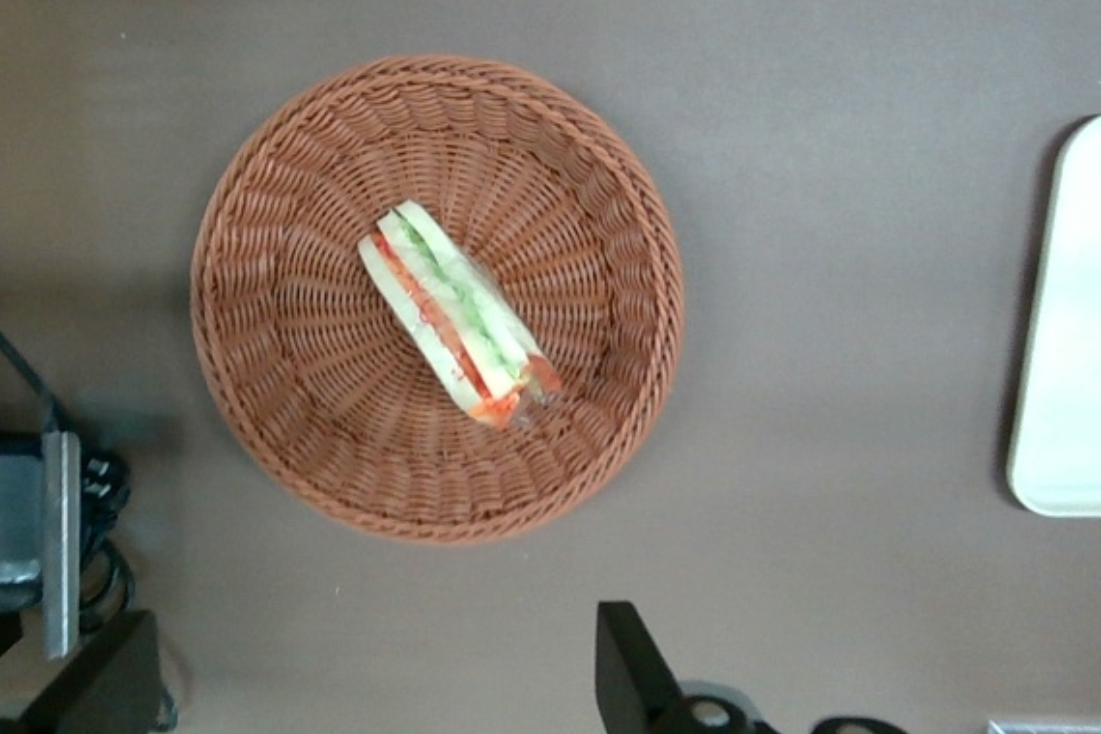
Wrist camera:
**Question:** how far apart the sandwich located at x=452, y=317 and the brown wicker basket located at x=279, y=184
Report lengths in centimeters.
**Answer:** I get 14.6 cm.

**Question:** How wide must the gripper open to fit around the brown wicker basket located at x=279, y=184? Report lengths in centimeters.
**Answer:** That'd be about 29.2 cm.

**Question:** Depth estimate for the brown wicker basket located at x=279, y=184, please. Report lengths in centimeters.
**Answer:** That's 45.0 cm.

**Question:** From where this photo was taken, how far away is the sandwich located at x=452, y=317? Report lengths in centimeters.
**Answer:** Depth: 39.4 cm.

